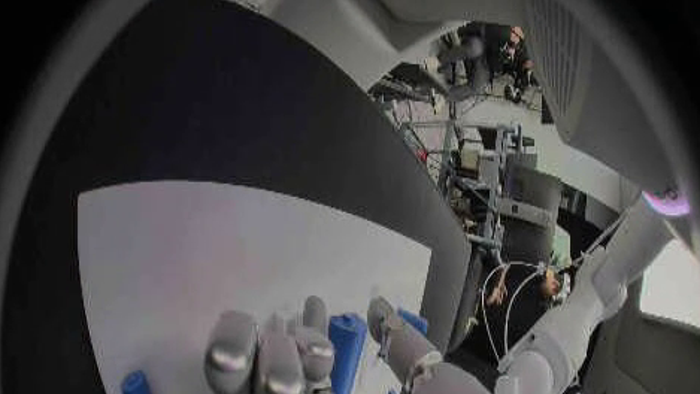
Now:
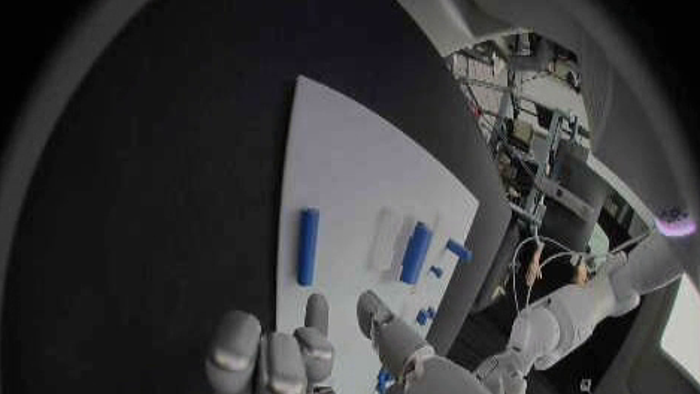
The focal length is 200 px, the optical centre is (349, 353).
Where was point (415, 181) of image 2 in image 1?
[325, 259]
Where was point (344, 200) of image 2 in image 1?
[200, 338]
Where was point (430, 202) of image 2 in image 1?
[359, 278]
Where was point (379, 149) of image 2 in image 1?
[243, 238]
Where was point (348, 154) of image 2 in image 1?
[186, 269]
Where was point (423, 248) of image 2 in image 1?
[350, 355]
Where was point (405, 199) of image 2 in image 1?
[312, 291]
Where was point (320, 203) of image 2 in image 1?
[162, 358]
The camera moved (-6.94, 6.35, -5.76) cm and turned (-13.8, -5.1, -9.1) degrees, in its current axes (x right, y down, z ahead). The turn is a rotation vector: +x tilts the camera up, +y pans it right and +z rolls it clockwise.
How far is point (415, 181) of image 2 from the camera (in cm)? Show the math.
In image 1: (325, 259)
Lens distortion: too large to triangulate
Depth by eye ≈ 19.0 cm
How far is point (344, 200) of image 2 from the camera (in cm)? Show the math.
In image 1: (200, 338)
Lens distortion: too large to triangulate
Depth by eye ≈ 15.6 cm
